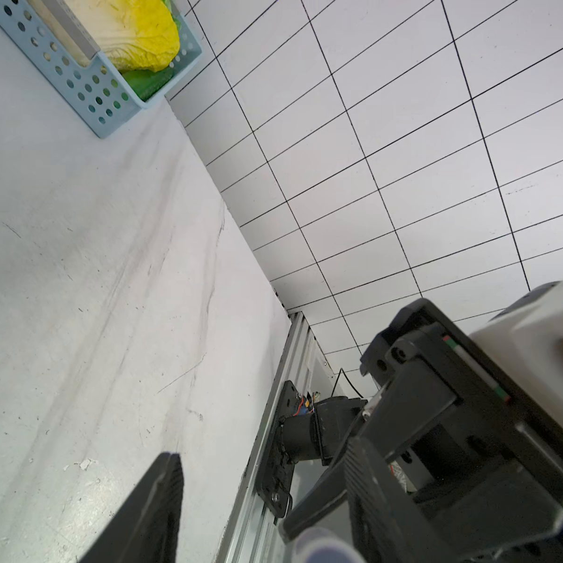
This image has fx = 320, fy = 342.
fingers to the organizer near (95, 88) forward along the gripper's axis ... 13 inches
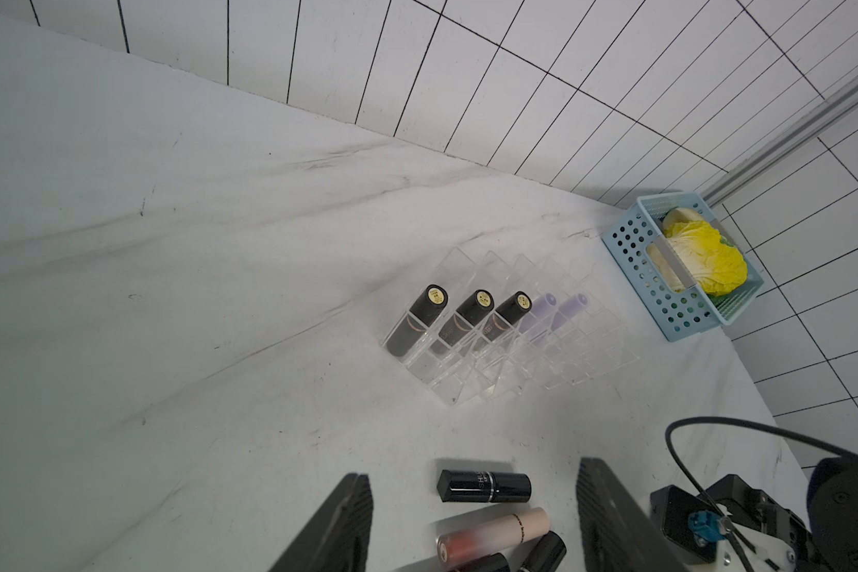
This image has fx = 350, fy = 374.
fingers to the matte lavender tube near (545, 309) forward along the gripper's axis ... 8 inches
